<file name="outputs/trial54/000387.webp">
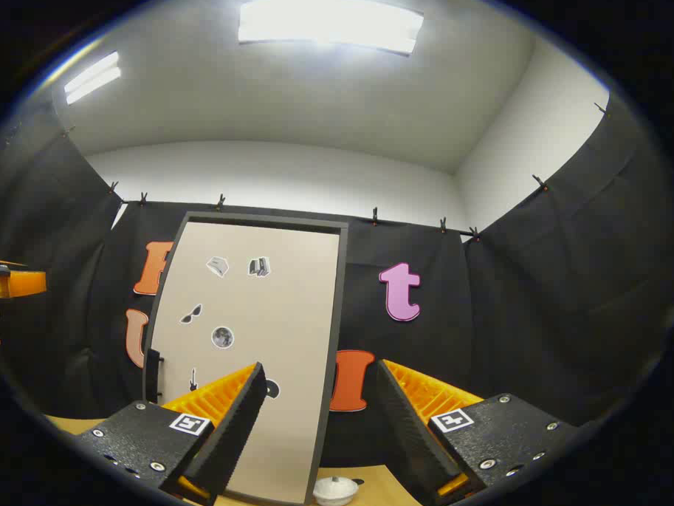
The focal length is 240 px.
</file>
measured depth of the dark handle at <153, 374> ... 31.4 centimeters
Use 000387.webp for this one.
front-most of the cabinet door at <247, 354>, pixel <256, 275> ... the cabinet door at <247, 354>
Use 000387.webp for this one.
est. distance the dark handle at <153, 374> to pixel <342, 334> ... 68.4 centimeters
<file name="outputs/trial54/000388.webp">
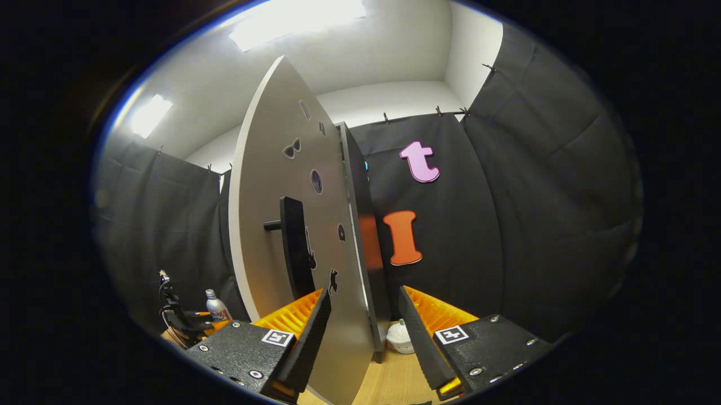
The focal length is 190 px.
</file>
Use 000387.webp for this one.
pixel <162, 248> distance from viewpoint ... 89.7 centimeters
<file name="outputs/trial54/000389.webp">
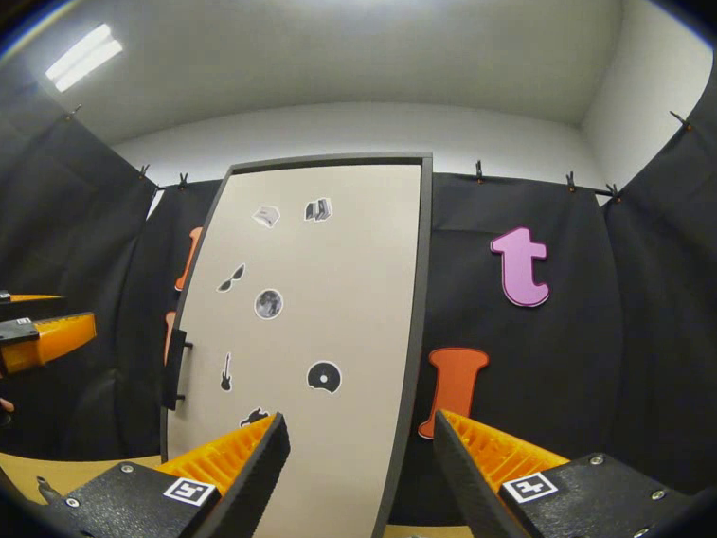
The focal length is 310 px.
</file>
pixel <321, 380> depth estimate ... 38.7 centimeters
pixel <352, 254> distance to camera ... 45.5 centimeters
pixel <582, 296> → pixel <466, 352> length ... 47.4 centimeters
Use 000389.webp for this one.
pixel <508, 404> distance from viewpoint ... 72.5 centimeters
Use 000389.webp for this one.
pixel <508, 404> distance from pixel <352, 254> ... 70.0 centimeters
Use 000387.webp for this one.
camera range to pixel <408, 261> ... 107.6 centimeters
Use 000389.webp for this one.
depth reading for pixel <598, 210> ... 96.8 centimeters
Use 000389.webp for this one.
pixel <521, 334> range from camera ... 81.4 centimeters
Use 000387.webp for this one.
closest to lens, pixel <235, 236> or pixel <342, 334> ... pixel <235, 236>
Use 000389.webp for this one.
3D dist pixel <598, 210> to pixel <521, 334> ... 73.8 centimeters
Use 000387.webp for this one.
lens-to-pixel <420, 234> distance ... 117.2 centimeters
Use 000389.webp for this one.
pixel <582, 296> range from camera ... 82.1 centimeters
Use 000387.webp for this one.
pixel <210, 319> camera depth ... 40.1 centimeters
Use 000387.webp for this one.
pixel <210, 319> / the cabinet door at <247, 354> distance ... 10.9 centimeters
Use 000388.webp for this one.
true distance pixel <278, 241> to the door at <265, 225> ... 2.4 centimeters
